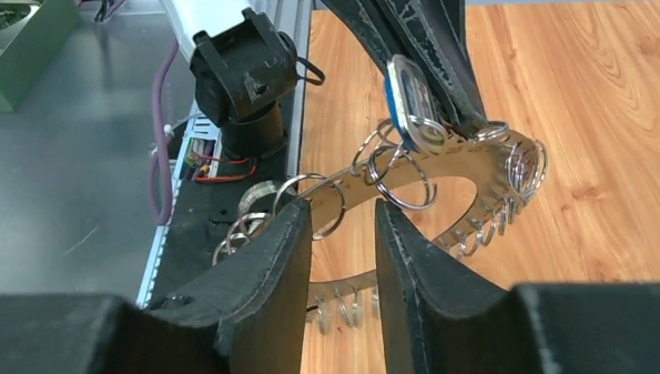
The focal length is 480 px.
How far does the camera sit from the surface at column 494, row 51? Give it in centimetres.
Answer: 59 centimetres.
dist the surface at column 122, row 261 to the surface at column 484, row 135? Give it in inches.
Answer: 16 inches.
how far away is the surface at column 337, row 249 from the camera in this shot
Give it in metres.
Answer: 0.44 metres.
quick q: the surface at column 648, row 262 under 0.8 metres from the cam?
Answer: Yes.
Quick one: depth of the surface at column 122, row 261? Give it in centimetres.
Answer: 45 centimetres.
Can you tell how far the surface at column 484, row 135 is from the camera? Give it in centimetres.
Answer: 14 centimetres.
